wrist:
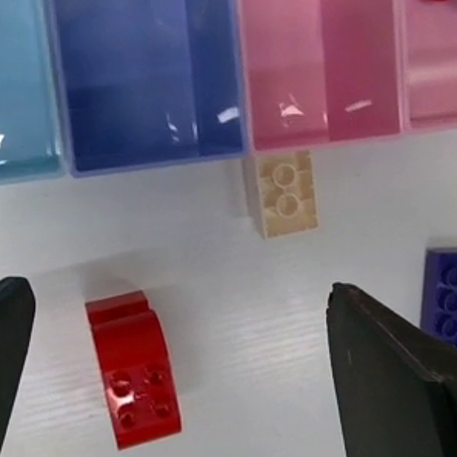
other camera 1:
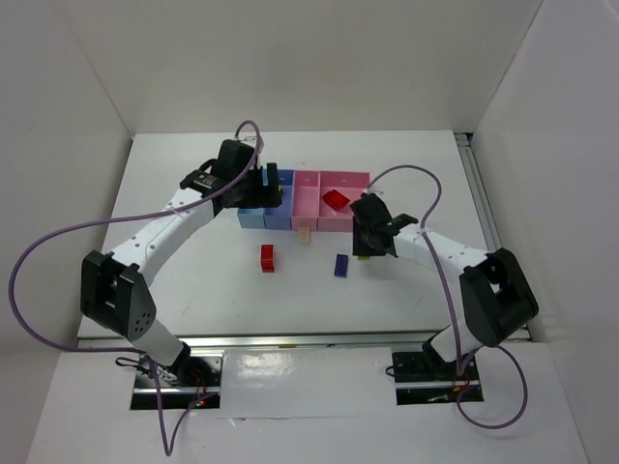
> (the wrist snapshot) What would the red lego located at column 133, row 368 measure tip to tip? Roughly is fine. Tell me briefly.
Around 3 inches, longest side.
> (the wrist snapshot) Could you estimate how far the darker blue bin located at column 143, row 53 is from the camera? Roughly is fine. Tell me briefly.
Looks like 12 inches.
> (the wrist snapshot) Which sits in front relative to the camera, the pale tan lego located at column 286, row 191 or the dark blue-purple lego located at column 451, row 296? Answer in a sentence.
The pale tan lego sits closer.
